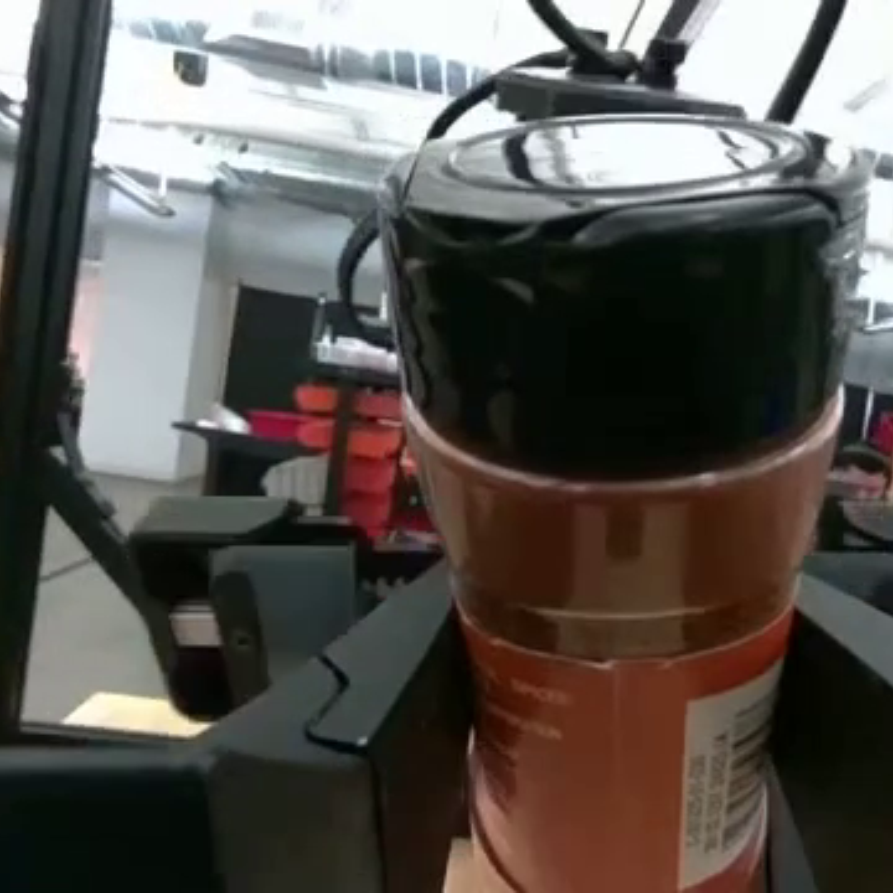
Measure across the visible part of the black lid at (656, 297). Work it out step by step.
True span ≈ 3.8 cm
Edge pixels: (393, 297), (844, 297)
Span in the image = 844 - 393 = 451 px
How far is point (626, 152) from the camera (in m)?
0.072
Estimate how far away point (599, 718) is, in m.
0.080
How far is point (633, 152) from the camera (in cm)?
7.2
